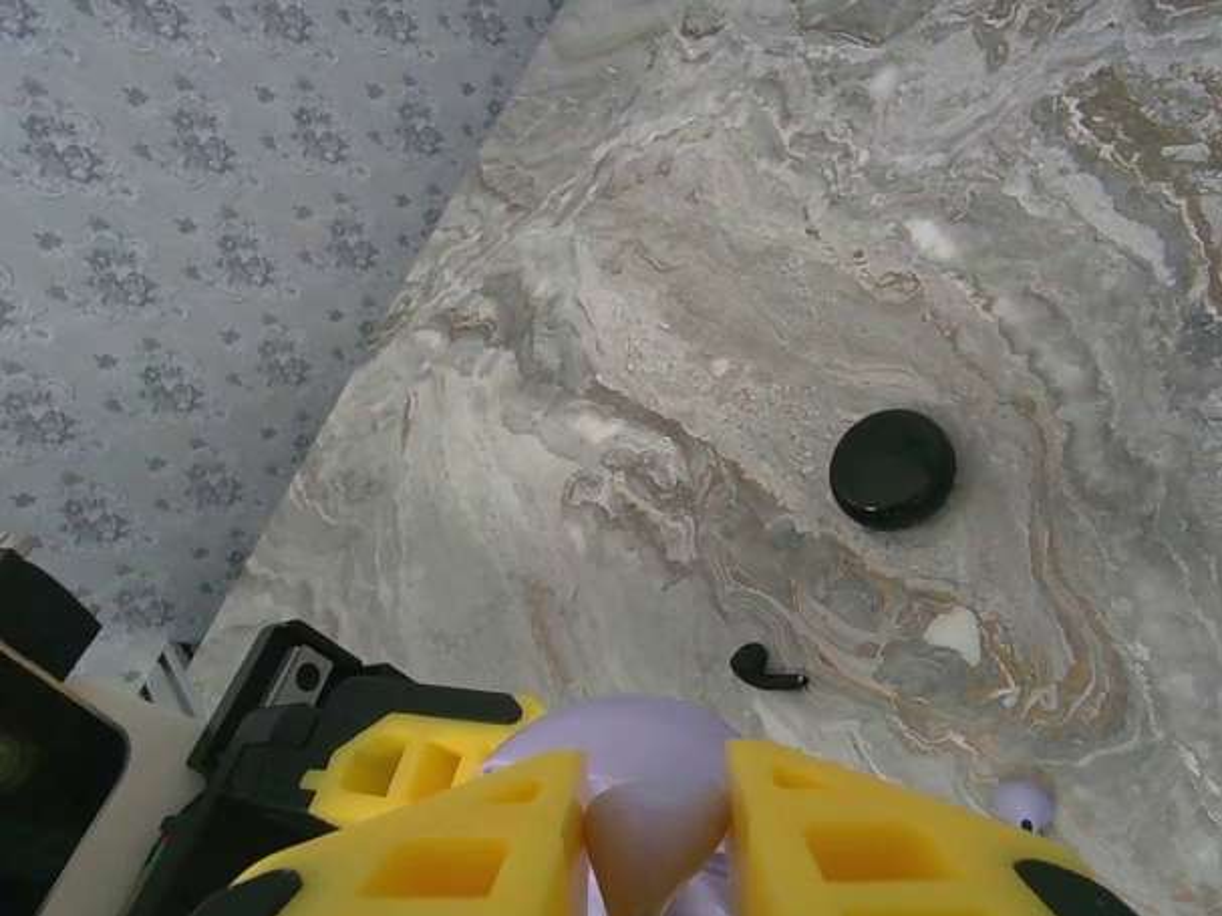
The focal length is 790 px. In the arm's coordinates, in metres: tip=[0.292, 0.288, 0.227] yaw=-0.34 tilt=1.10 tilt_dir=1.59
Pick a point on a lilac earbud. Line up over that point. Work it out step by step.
Lilac earbud: at (1021, 804)
Spot straight below the gripper: (656, 780)
Offset right in the image ~ -0.001 m
Offset up in the image ~ 0.020 m (measured in the arm's xy plane; from this camera angle, the point appears below the landing spot)
Image right, in the arm's axes = (cos(yaw), sin(yaw)) = (cos(-0.34), sin(-0.34)) = (0.943, -0.333)
Image up, in the arm's axes = (-sin(yaw), cos(yaw)) = (0.333, 0.943)
Move = offset right * image right + offset up * image up = -0.001 * (0.943, -0.333) + 0.020 * (0.333, 0.943) = (0.006, 0.019) m
New position = tip + move = (0.292, 0.288) + (0.006, 0.019) = (0.298, 0.307) m
Length of the move = sqrt(0.006**2 + 0.019**2) = 0.01992 m
Lined up to begin with (within 0.02 m)? 0.01992 < 0.02, so yes
